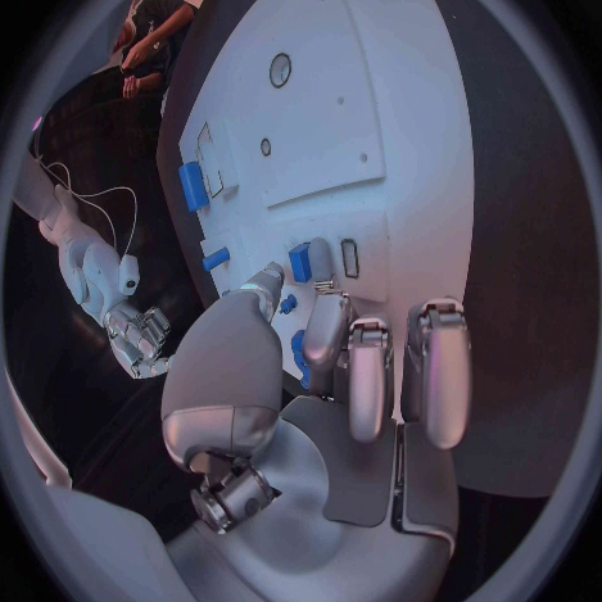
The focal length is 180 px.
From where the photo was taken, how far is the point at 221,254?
22.4 cm

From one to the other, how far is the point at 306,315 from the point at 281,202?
100 mm

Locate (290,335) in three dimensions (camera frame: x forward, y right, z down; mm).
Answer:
(239, -14, 38)

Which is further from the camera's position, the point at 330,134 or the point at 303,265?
the point at 303,265

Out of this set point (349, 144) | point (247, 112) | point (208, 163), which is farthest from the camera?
point (208, 163)

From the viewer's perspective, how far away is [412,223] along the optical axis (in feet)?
0.282

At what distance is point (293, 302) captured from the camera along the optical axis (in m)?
0.193

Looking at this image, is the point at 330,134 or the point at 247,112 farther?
the point at 247,112

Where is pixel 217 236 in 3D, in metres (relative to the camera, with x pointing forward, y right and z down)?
(0.242, -0.127, -0.078)

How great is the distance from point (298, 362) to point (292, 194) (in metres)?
0.155

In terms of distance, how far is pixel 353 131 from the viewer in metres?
0.078

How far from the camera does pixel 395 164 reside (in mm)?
77

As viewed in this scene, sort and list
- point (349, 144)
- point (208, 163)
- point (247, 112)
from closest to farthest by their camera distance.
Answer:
point (349, 144) → point (247, 112) → point (208, 163)

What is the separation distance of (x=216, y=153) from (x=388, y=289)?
0.649 ft

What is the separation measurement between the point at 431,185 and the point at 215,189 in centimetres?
20.6

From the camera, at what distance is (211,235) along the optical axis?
279 mm

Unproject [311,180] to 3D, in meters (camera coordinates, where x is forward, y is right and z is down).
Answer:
(0.110, 0.007, -0.067)

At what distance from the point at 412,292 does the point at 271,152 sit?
13.5cm

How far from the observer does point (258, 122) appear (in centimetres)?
11.3

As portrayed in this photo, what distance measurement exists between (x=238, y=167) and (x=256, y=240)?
70mm

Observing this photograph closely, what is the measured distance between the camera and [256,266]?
219mm

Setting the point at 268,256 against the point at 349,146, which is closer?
the point at 349,146

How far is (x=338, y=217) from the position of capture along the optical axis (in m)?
0.109
